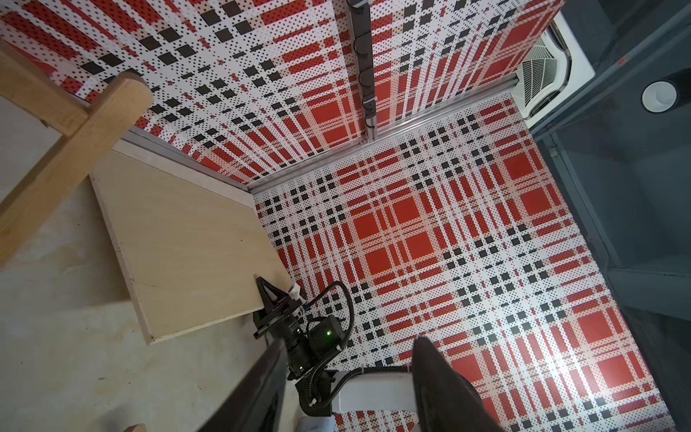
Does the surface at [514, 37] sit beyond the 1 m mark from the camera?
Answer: no
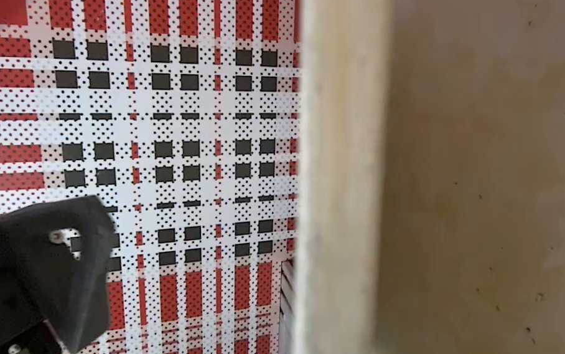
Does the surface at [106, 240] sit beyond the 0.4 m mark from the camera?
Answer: no
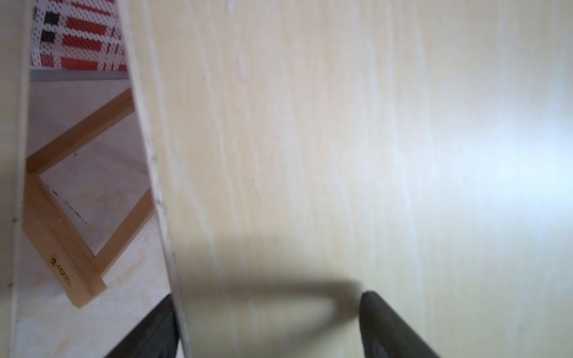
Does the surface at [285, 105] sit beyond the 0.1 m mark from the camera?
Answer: no
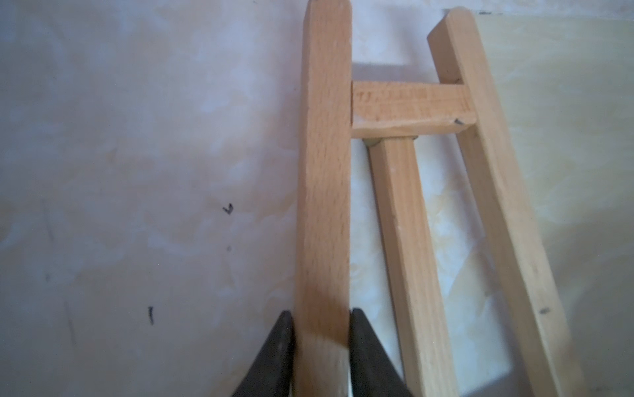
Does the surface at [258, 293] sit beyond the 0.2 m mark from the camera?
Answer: no
